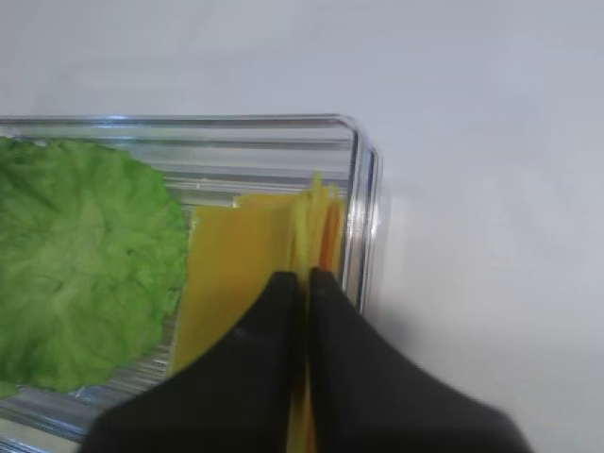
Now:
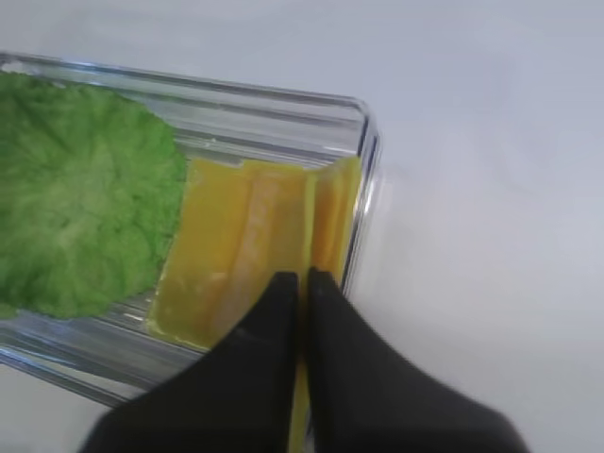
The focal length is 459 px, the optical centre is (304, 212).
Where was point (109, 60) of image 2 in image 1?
[94, 112]
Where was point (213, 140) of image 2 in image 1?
[204, 179]
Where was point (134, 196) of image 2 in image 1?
[128, 250]
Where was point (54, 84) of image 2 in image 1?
[35, 143]
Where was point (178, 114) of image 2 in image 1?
[167, 157]
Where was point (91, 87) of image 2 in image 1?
[70, 141]
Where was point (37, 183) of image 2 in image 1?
[25, 248]
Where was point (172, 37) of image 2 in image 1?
[154, 80]
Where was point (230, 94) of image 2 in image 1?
[219, 130]
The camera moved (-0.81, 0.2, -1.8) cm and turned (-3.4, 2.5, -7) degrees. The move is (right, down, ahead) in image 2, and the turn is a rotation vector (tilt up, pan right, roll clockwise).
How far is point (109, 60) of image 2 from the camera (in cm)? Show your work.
Match in image 1: (94, 112)
Lens distortion: small
Corrected for the turn = (94, 112) rotated by (3.4, -2.5, 7) degrees = (82, 53)
Disparity in x = 82 - 109 = -27 px
Pixels from centre = 82 - 304 = -222 px
Depth = (focal length * move right - pixels from centre * move ahead) / disparity = (459 * (-0.81) - (-222) * (-1.8)) / (-27) = (-371.79 - 399.6) / (-27) = -771.39 / (-27) = 28.6 cm
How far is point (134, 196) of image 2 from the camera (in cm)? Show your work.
Match in image 1: (128, 250)
Lens distortion: small
Corrected for the turn = (128, 250) rotated by (3.4, -2.5, 7) degrees = (103, 200)
Disparity in x = 103 - 134 = -31 px
Pixels from centre = 103 - 304 = -201 px
Depth = (focal length * move right - pixels from centre * move ahead) / disparity = (459 * (-0.81) - (-201) * (-1.8)) / (-31) = (-371.79 - 361.8) / (-31) = -733.59 / (-31) = 23.7 cm
